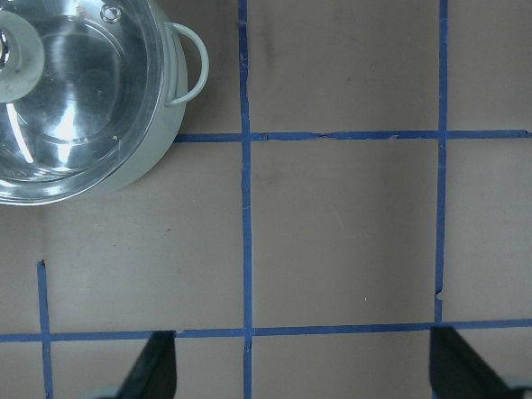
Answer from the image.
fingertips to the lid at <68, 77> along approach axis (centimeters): 24.7
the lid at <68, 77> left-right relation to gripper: left
